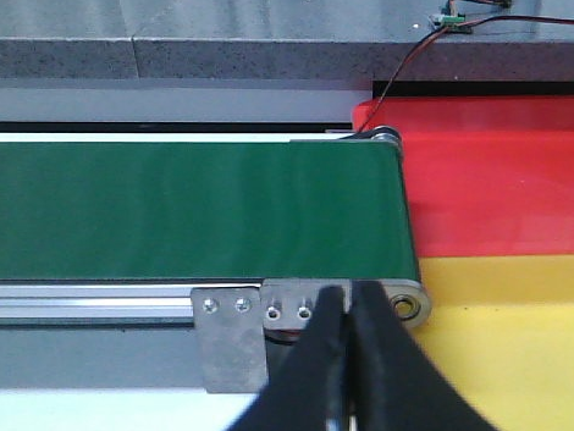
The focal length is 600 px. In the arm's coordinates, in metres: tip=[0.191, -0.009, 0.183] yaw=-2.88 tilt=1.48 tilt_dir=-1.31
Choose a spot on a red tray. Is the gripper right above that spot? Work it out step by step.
Red tray: pixel (546, 175)
Going straight down, the gripper lands: below the image
Offset right in the image ≈ 0.163 m
Offset up in the image ≈ 0.367 m
Image right, in the arm's axes = (cos(yaw), sin(yaw)) = (cos(-2.88), sin(-2.88)) = (-0.966, -0.259)
Image up, in the arm's axes = (-sin(yaw), cos(yaw)) = (0.259, -0.966)
Move = offset right × image right + offset up × image up = 0.163 × (-0.966, -0.259) + 0.367 × (0.259, -0.966) = (-0.062, -0.397) m
Goal = tip + move = (0.191, -0.009) + (-0.062, -0.397) = (0.129, -0.406) m
Distance to move = √((-0.062)² + (-0.397)²) = 0.402 m
Lined up (within 0.02 m)? 0.402 ≥ 0.02, so no
